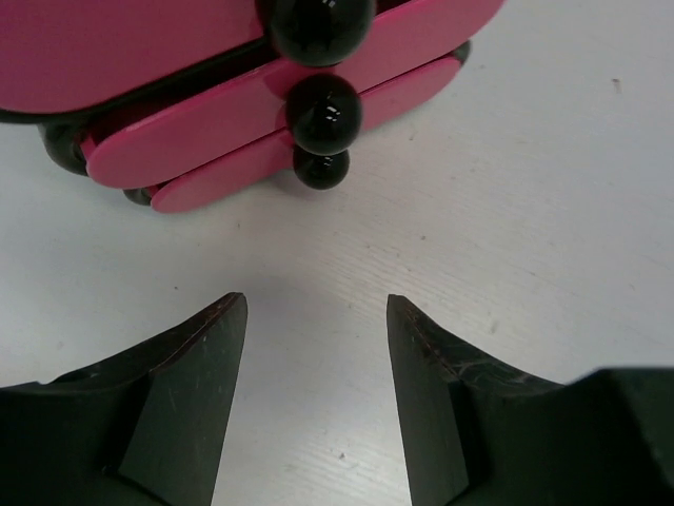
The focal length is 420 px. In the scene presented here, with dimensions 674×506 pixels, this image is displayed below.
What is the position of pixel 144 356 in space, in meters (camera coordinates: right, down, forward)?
(-0.039, 0.021, 0.088)

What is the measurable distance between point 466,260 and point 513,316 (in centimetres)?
4.4

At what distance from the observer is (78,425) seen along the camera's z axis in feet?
0.18

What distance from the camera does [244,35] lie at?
0.406 feet

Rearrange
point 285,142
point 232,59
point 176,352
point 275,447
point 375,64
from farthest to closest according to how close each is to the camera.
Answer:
point 275,447
point 285,142
point 375,64
point 232,59
point 176,352

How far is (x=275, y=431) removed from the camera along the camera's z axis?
240 millimetres

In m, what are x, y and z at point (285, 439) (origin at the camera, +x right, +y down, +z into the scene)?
(-0.025, 0.106, 0.240)

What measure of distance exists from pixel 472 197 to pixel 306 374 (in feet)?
0.48

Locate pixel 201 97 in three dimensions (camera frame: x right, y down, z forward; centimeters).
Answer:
(-4.3, -5.4, 13.9)

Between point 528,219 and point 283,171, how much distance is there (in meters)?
0.15

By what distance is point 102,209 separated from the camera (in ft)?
0.81

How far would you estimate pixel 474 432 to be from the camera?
0.06m

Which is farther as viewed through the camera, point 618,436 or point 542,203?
point 542,203

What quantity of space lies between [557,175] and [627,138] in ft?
0.17

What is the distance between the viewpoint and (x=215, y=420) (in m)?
0.11

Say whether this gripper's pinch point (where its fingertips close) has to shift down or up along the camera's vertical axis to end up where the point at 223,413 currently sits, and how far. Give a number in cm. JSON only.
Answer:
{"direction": "down", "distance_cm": 3.0}

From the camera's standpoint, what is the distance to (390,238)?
0.25 m

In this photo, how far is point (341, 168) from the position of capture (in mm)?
217

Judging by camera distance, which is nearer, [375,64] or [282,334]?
[375,64]

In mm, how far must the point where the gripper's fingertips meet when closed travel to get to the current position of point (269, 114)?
79

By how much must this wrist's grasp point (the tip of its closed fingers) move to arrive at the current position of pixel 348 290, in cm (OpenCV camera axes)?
(1.7, 0.3, 9.9)

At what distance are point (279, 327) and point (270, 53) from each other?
0.504 feet

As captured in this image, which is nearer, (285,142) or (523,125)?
(285,142)

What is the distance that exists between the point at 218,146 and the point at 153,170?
2.8 centimetres

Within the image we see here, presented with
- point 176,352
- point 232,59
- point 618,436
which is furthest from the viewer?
point 232,59

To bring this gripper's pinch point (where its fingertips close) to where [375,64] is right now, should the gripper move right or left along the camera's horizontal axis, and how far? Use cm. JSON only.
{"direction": "right", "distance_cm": 2.5}

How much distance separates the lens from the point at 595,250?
256mm
